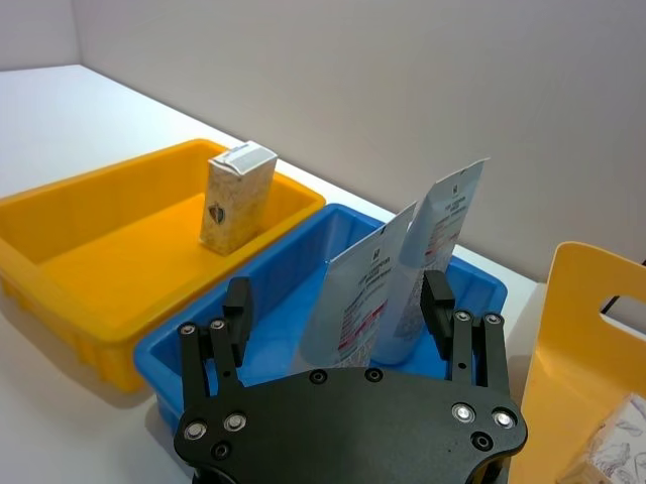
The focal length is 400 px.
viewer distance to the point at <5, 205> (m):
0.289
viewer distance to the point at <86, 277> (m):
0.330
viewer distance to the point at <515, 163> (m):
0.414
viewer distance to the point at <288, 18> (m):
0.484
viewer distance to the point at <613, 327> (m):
0.330
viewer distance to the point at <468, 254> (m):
0.489
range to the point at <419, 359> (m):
0.325
